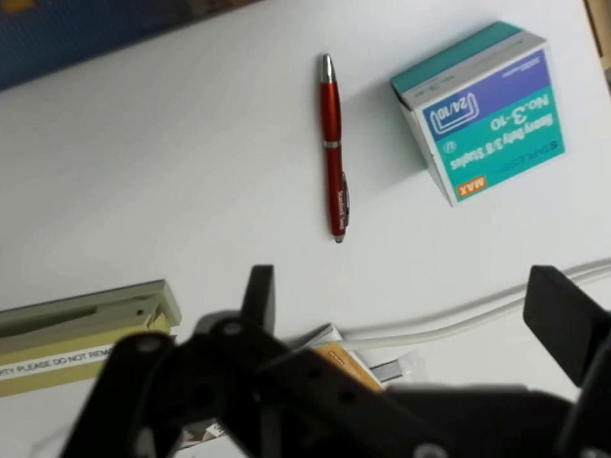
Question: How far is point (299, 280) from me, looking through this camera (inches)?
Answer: ~14.8 in

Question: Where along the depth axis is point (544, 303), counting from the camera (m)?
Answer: ~0.147 m

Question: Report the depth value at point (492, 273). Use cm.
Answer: ~38.6 cm

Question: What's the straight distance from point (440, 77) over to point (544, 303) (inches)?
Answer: ~6.1 in

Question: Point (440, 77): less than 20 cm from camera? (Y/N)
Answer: N

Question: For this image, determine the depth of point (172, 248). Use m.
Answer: ~0.350 m

